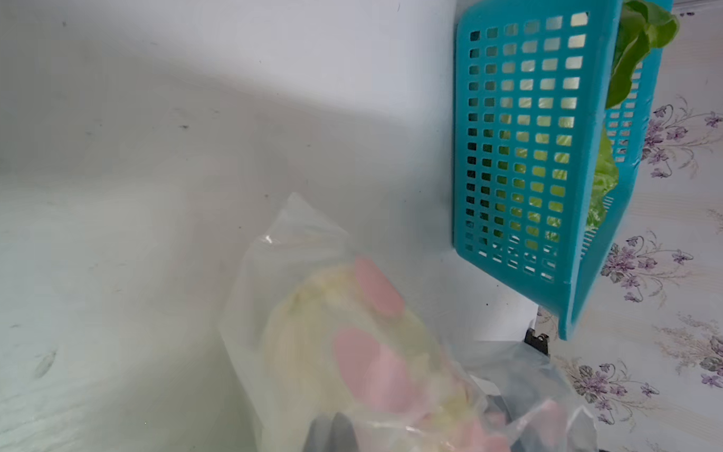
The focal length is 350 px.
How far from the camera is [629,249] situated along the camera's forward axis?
69.6 centimetres

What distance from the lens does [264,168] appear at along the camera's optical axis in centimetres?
16.1

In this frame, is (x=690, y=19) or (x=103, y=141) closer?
(x=103, y=141)

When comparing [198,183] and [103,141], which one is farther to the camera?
[198,183]

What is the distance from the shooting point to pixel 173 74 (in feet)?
0.407

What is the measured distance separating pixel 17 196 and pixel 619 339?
2.884 ft

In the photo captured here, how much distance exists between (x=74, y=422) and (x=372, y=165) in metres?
0.187

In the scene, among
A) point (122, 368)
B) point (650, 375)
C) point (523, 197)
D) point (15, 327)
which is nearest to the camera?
point (15, 327)

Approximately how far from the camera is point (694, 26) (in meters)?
0.626

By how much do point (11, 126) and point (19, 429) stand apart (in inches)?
3.53

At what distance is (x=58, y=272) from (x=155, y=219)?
0.033 metres

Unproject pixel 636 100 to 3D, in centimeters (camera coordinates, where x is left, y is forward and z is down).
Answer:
(-33.7, 47.3, -14.4)

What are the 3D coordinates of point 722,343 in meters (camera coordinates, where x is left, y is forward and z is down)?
(-0.591, 0.634, 0.183)

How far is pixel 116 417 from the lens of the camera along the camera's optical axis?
12.8 centimetres

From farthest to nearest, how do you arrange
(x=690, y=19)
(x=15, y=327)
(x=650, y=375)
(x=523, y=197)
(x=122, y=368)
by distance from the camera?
(x=650, y=375) > (x=690, y=19) > (x=523, y=197) > (x=122, y=368) > (x=15, y=327)

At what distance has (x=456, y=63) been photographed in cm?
28.5

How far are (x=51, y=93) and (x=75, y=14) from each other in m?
0.023

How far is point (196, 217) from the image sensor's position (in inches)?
5.48

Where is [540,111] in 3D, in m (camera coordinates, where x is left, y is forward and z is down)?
(-0.116, 0.244, -0.070)

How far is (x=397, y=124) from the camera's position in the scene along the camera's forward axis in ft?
0.803

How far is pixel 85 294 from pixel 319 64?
0.137 m

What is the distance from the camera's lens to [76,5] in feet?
0.327
